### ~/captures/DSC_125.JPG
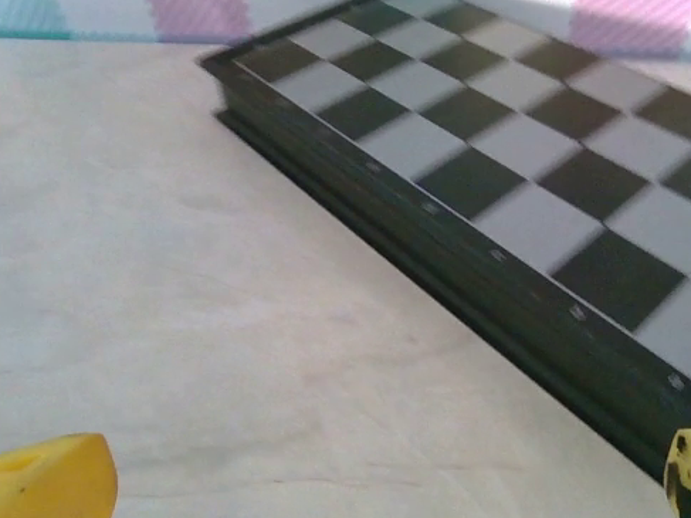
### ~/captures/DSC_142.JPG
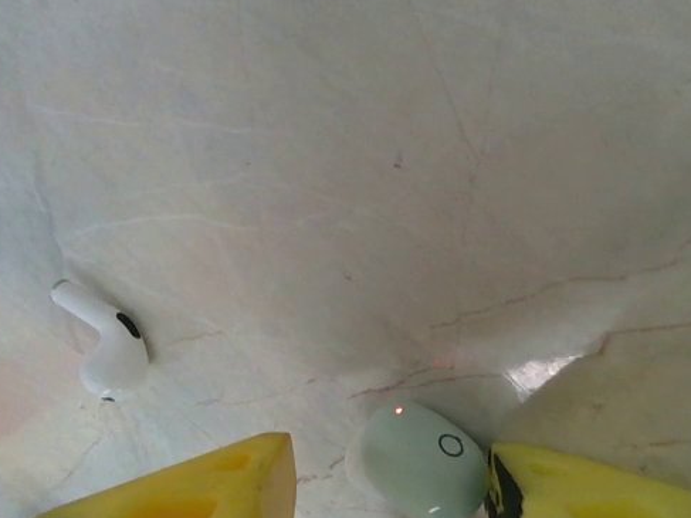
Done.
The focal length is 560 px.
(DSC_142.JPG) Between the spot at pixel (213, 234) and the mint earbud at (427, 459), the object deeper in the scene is the spot at pixel (213, 234).
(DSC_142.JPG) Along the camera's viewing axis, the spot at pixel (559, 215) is 7 cm out.
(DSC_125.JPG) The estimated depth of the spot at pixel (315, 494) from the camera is 21 cm.
